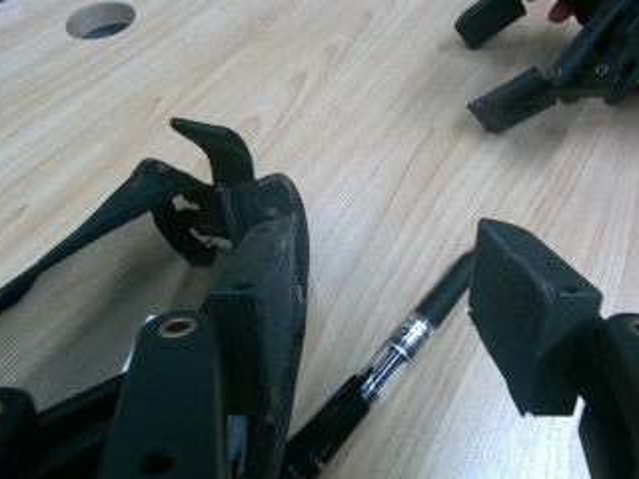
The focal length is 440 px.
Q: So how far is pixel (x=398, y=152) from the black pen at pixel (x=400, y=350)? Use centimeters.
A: Best guess: 11.7 cm.
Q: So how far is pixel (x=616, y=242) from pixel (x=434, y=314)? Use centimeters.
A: Best guess: 10.4 cm.
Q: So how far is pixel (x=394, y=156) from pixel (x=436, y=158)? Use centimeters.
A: Best guess: 2.3 cm.
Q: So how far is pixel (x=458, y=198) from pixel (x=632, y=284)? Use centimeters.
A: Best guess: 8.9 cm.
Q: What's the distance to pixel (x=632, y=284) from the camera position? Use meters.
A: I'd say 0.189 m.
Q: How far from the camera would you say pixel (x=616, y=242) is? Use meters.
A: Approximately 0.201 m.
